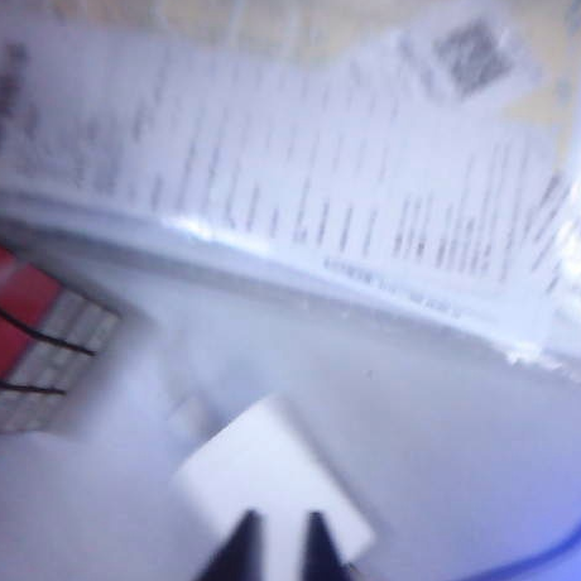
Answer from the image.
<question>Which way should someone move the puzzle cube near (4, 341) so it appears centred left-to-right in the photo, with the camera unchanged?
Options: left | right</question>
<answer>right</answer>
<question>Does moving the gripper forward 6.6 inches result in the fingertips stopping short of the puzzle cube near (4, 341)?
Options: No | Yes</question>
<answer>No</answer>
